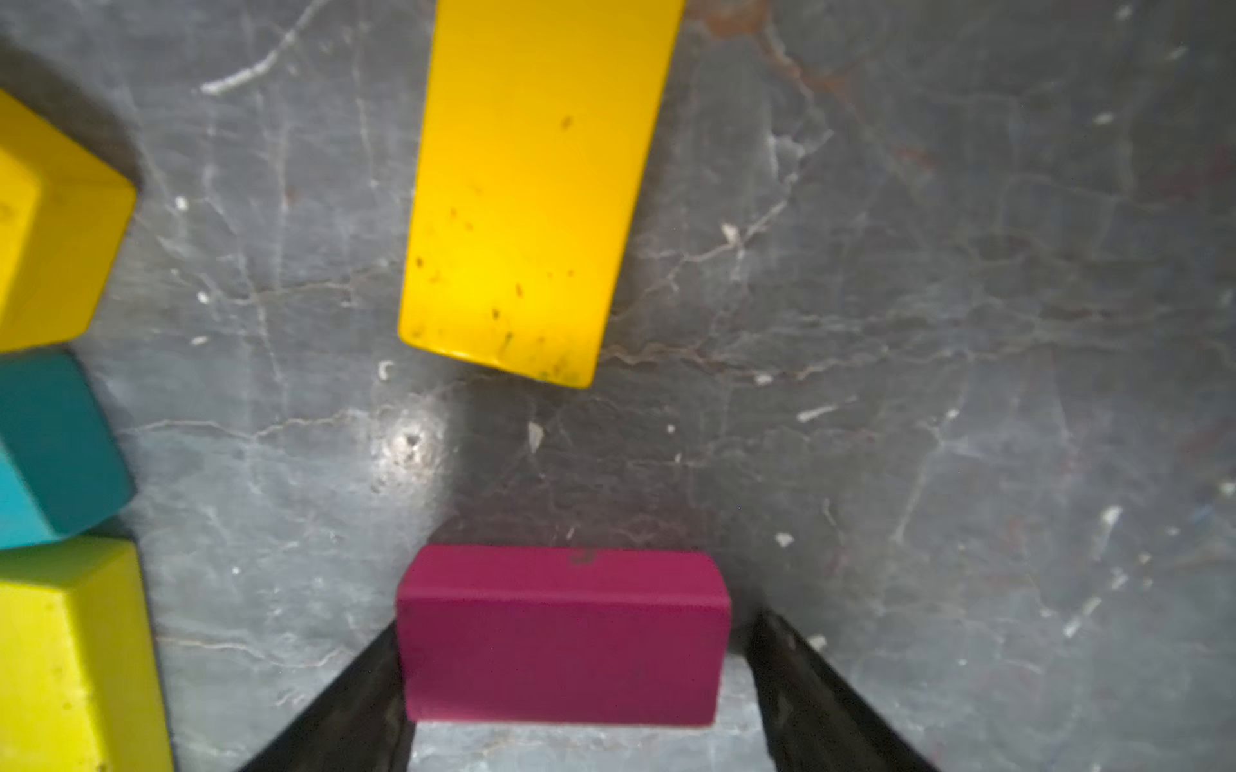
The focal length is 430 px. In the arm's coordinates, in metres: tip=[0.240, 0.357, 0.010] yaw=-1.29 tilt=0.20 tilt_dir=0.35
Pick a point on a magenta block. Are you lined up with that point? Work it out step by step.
Magenta block: pixel (538, 634)
Spot straight below the gripper: (605, 633)
Error right in the image ≈ -0.012 m
Error up in the image ≈ 0.014 m
Image right, in the arm's axes = (cos(yaw), sin(yaw)) = (cos(-1.29), sin(-1.29)) = (0.277, -0.961)
Image up, in the arm's axes = (-sin(yaw), cos(yaw)) = (0.961, 0.277)
Move = error right × image right + error up × image up = -0.012 × (0.277, -0.961) + 0.014 × (0.961, 0.277) = (0.010, 0.015) m
Goal = tip + move = (0.240, 0.357) + (0.010, 0.015) = (0.250, 0.372) m
Length of the move = √(0.010² + 0.015²) = 0.018 m
Lined up (within 0.02 m)? 0.018 < 0.02, so yes
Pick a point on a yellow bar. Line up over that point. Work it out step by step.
Yellow bar: pixel (547, 73)
Spot straight below the gripper: (605, 633)
Error right in the image ≈ -0.007 m
Error up in the image ≈ 0.095 m
Image right, in the arm's axes = (cos(yaw), sin(yaw)) = (cos(-1.29), sin(-1.29)) = (0.277, -0.961)
Image up, in the arm's axes = (-sin(yaw), cos(yaw)) = (0.961, 0.277)
Move = error right × image right + error up × image up = -0.007 × (0.277, -0.961) + 0.095 × (0.961, 0.277) = (0.089, 0.033) m
Goal = tip + move = (0.240, 0.357) + (0.089, 0.033) = (0.329, 0.390) m
Length of the move = √(0.089² + 0.033²) = 0.095 m
Lined up to begin with (within 0.02 m)? 0.095 ≥ 0.02, so no
